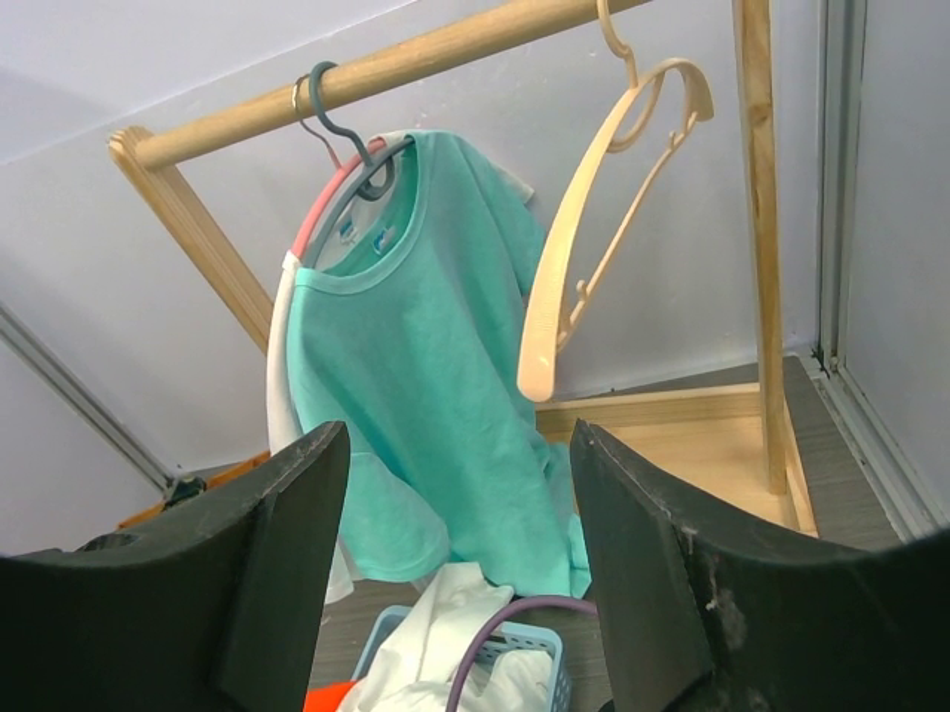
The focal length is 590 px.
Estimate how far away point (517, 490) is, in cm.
61.0
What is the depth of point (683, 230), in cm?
75.3
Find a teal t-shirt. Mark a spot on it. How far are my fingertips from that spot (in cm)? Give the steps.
Where the fingertips would meet: at (458, 432), depth ≈ 14.9 cm
Teal t-shirt: at (432, 399), depth ≈ 55.2 cm
Ahead = object depth - fingertip depth = 55.2 - 14.9 = 40.3 cm
Right of the fingertips ≈ -3.0 cm
Down from the fingertips ≈ 1.7 cm
Straight-line distance = √(ahead² + right² + down²) = √(40.3² + (-3.0)² + 1.7²) = 40.4 cm
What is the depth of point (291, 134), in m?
0.718
